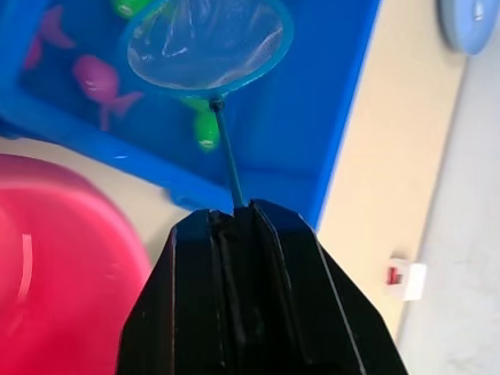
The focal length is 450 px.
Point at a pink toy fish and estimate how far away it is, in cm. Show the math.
Position in the image: (98, 77)
Opposite edges: (74, 66), (124, 113)
Size in pixels = √((124 - 74)² + (113 - 66)²) = 69 px
Physical size ≈ 3.1 cm
Depth = focal length · physical size / size in pixels = 450 · 3.1 / 69 = 20.2 cm
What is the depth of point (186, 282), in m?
0.06
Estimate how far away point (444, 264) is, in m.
0.59
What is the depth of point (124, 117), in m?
0.22
